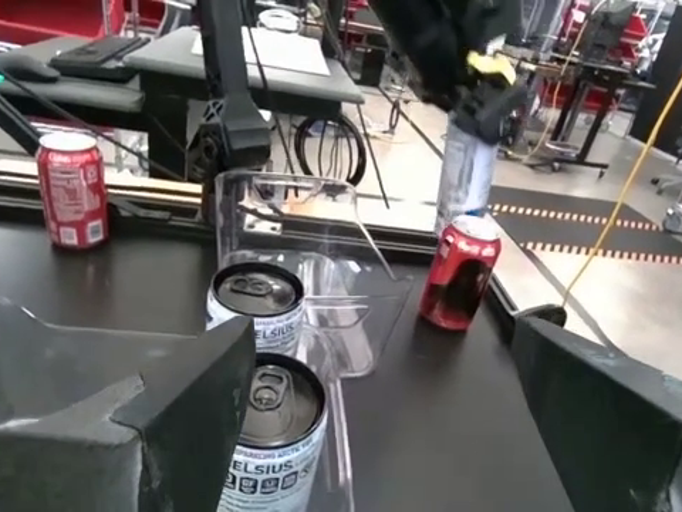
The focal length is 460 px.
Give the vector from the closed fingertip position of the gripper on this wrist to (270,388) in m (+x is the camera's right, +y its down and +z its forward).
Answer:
(-0.042, 0.041, 0.098)

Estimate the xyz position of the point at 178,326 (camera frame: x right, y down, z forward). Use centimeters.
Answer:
(-16.4, 7.1, 46.3)

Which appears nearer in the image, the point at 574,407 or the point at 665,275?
the point at 574,407

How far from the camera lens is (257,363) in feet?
0.71

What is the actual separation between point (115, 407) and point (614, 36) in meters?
4.84

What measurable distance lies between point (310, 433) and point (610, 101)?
197.39 inches

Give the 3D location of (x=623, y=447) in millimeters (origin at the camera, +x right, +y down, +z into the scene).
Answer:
(43, 29, 69)

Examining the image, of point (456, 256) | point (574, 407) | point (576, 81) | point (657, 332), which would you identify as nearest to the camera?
point (574, 407)

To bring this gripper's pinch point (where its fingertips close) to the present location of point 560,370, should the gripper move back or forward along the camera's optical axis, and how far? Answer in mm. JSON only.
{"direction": "back", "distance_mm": 24}

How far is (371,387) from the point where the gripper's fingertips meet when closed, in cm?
35.0

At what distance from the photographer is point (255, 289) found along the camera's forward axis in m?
0.27

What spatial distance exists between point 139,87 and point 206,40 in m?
0.43

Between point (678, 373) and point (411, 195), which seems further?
point (411, 195)

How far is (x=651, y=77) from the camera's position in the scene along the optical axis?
4.66 m

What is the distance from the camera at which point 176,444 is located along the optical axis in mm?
69

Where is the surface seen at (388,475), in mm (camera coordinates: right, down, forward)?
(38, 175, 364)

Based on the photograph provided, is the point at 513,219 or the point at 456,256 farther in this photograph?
the point at 513,219

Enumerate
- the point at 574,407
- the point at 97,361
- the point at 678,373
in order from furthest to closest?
the point at 678,373 > the point at 97,361 > the point at 574,407

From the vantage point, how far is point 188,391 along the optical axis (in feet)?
0.23

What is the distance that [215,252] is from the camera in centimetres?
59.4

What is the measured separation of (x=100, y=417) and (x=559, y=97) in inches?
207.73

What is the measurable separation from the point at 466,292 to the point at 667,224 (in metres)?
3.86

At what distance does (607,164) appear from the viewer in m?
4.74

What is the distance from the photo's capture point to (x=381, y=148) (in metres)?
4.03

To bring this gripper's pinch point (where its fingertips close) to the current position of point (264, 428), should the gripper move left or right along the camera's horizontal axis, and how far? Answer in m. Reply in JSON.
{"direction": "left", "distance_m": 0.042}

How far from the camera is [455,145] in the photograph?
0.46 m

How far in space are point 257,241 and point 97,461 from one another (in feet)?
1.89
